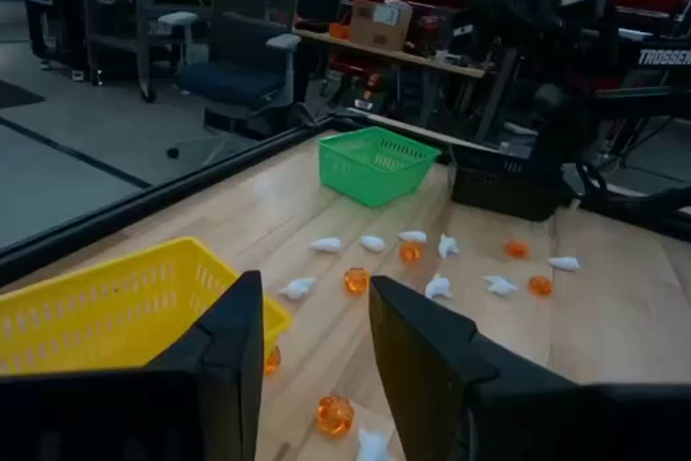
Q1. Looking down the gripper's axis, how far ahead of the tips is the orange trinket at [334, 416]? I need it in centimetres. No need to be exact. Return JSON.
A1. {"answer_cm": 11}

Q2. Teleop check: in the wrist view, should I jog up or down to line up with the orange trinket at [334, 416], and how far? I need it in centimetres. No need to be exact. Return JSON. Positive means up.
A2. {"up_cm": -14}

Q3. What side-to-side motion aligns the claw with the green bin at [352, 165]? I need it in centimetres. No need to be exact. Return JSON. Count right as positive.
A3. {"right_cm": 5}

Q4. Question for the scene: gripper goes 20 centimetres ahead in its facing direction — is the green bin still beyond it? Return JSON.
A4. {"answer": true}

